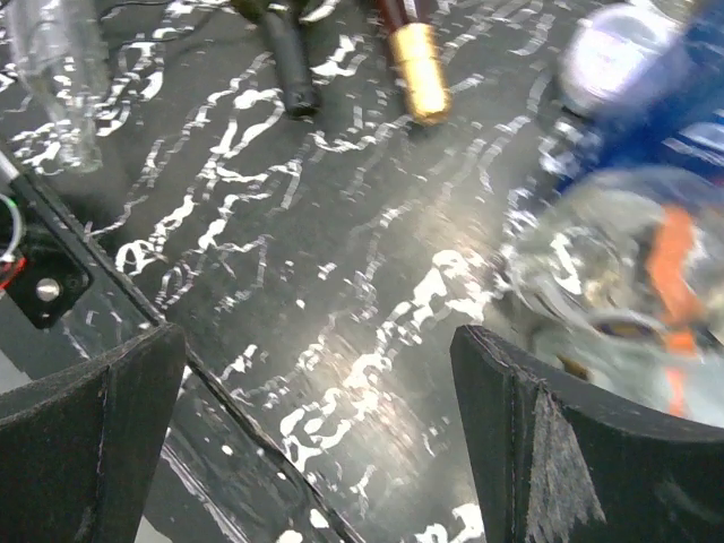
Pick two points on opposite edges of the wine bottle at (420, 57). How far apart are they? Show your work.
True size ≈ 2.9 cm
Opposite edges: (397, 64), (438, 52)
Size in pixels = √((438 − 397)² + (64 − 52)²) = 43 px
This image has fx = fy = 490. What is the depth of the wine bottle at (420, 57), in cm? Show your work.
Depth = focal length × true size / size in pixels = 490 × 2.9 / 43 = 33.0 cm
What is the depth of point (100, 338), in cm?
43.4
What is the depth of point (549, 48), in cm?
37.8
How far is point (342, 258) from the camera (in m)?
0.400
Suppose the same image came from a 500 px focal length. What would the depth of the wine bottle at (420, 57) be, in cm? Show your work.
Depth = focal length × true size / size in pixels = 500 × 2.9 / 43 = 33.7 cm
